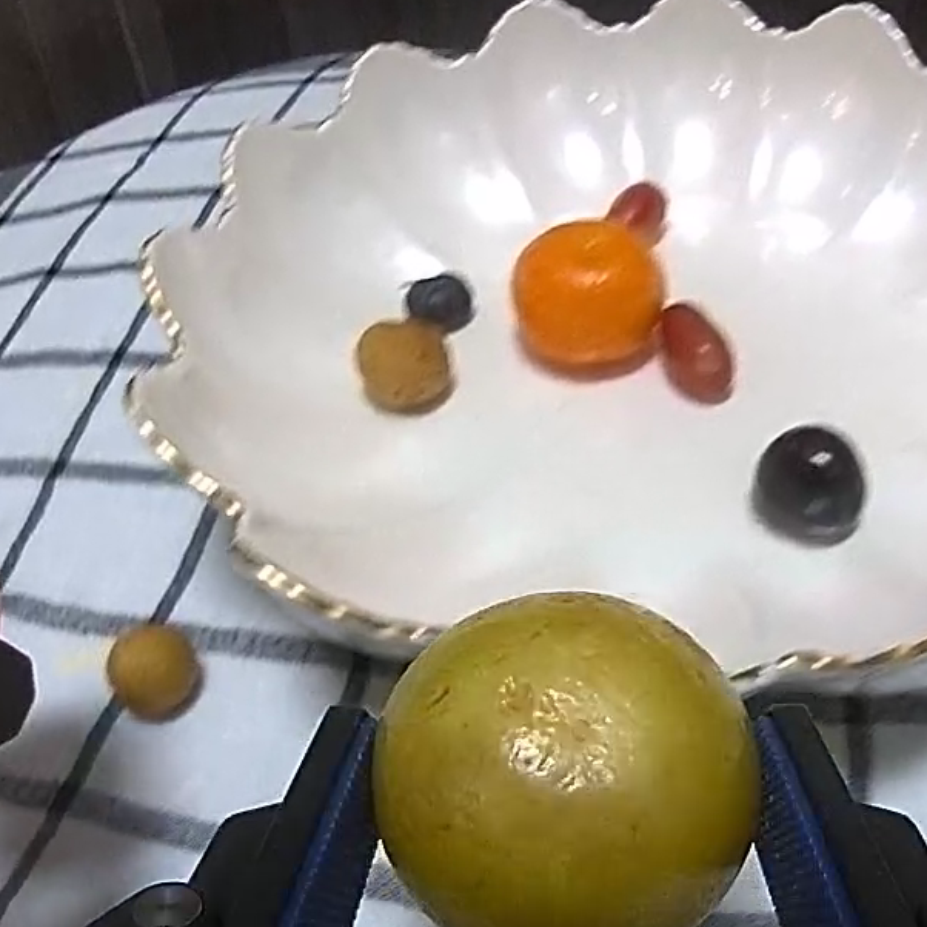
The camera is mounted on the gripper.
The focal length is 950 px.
Prompt: Give your best guess for how wide the dark round fruit at pixel (x=812, y=490) is. Use centimeters.
Response: About 2.8 cm.

Prompt: Where along the depth axis is the white bowl at pixel (x=915, y=274), counting from the camera? Use centimeters.
Response: About 29.6 cm.

